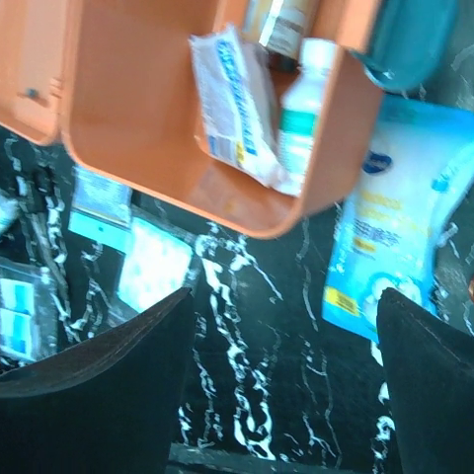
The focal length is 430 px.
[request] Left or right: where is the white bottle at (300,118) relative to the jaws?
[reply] Right
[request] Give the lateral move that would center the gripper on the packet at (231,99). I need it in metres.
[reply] Left 0.034 m
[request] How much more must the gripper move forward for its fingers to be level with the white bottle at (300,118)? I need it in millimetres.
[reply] 156 mm
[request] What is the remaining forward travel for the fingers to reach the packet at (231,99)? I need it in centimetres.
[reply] 16.6 cm
